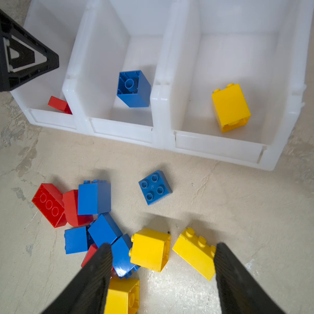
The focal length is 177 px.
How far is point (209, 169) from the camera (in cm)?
23.3
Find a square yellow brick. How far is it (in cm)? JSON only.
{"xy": [149, 249], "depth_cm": 20.9}
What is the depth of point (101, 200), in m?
0.249
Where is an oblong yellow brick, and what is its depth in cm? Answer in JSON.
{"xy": [195, 253], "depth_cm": 19.3}
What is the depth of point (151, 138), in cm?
21.9
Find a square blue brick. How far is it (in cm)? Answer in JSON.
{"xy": [155, 187], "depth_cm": 23.2}
